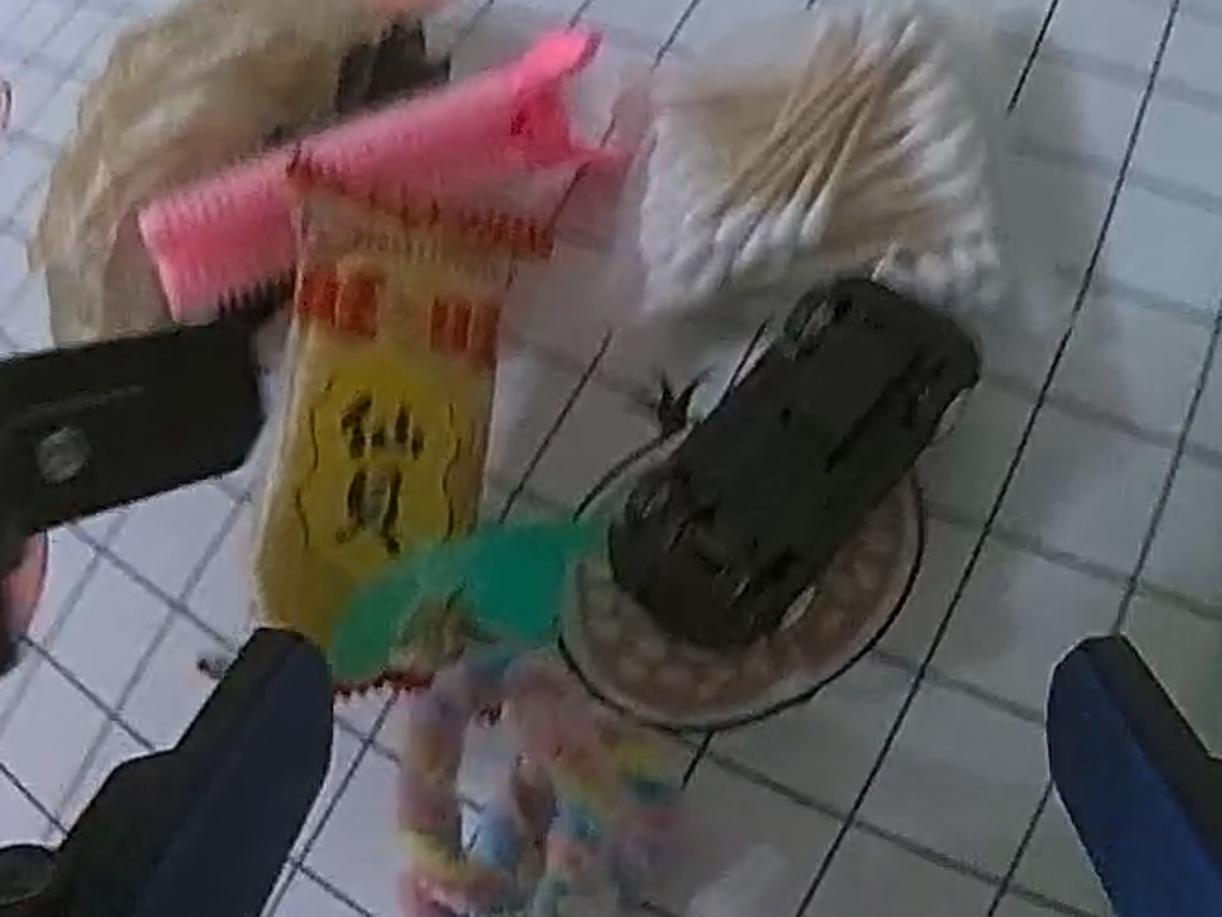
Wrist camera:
<question>What does the black toy car measure lengthwise? I need it in centimetres. No need to be exact.</question>
<answer>7</answer>
<question>Any idea how wide the black toy car is? I need it in centimetres. No need to be exact.</question>
<answer>3</answer>
<question>What's the distance to the black toy car from the camera position? I need it in centimetres. No need to be exact.</question>
<answer>19</answer>
